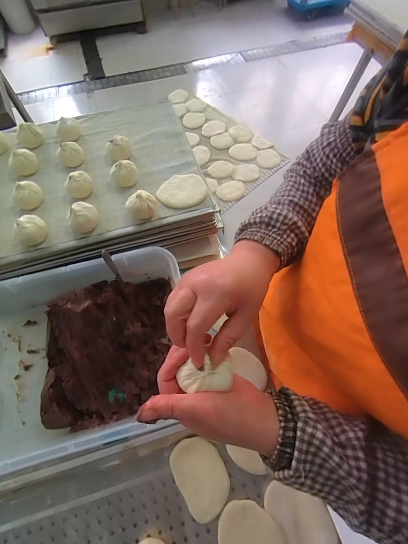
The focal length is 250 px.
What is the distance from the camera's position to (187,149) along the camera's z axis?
1.840 ft

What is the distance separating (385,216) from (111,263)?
38.9 cm

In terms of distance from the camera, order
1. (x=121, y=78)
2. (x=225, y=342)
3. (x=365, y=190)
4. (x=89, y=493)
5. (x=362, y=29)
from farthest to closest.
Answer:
(x=121, y=78)
(x=362, y=29)
(x=89, y=493)
(x=225, y=342)
(x=365, y=190)

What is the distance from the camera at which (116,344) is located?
476mm

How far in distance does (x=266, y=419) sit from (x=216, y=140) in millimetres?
953

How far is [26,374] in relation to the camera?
484mm

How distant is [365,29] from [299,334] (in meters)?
1.633

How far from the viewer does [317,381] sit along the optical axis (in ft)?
1.123

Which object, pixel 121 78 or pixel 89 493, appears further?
pixel 121 78

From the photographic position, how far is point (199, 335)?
0.736 ft

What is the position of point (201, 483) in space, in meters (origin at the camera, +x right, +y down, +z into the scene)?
(-0.008, 0.324, 0.421)

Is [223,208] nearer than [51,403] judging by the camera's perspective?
No

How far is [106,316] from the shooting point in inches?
18.32

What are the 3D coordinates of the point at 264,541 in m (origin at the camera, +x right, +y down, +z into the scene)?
(0.080, 0.371, 0.388)

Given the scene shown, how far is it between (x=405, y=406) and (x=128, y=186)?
1.703ft

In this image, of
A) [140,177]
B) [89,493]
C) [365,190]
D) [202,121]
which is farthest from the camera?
[202,121]

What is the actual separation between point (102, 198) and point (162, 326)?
29.3cm

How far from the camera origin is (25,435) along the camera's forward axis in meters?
0.445

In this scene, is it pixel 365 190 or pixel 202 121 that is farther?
pixel 202 121

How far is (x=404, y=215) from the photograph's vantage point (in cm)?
18.3

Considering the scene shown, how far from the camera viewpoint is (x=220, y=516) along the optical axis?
0.410 metres

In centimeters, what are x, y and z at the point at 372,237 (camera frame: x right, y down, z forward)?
(12.7, -2.9, 20.2)

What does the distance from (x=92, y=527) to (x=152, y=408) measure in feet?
1.160
